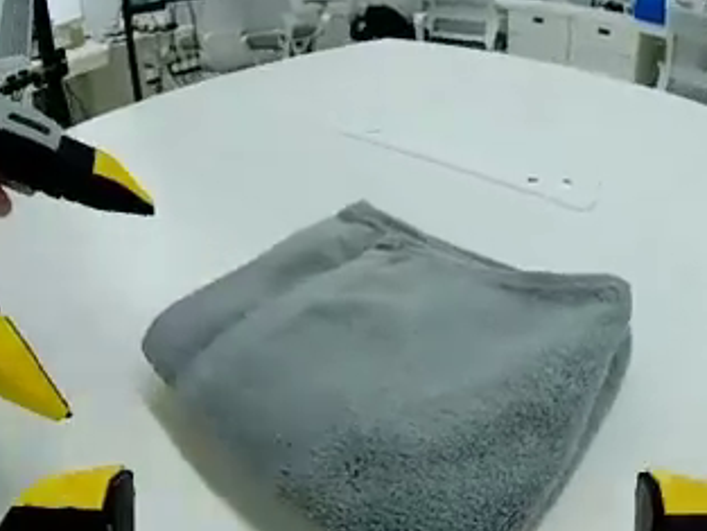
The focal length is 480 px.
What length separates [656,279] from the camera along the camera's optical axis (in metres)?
0.280

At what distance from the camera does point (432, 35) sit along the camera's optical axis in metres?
2.657

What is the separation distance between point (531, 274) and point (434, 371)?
75 mm

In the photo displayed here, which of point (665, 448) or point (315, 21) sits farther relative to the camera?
point (315, 21)

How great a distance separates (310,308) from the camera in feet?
0.724

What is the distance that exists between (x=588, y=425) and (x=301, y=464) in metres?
0.132

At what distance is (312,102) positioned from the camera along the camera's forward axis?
25.06 inches

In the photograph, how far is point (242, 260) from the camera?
32.4cm

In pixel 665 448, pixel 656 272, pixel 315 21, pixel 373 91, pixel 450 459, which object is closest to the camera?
pixel 450 459

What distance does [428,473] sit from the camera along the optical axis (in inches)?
5.74

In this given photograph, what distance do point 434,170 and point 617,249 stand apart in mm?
182

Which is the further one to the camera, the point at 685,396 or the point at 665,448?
the point at 685,396

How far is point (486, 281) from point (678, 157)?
409 millimetres

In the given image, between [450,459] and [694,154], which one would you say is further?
[694,154]

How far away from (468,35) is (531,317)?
2.776m

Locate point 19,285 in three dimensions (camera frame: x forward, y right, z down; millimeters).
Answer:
(314, -266, 16)

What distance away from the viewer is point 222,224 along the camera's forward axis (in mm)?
366

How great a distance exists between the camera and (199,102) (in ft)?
2.291

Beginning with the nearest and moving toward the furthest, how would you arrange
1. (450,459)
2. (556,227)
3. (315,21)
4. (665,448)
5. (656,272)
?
(450,459)
(665,448)
(656,272)
(556,227)
(315,21)

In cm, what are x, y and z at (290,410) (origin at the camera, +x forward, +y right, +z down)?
(17.4, -2.4, 5.4)

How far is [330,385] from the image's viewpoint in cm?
18.3

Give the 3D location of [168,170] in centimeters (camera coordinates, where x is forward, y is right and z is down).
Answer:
(47.1, -19.5, -9.9)

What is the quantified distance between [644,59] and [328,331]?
8.654 feet
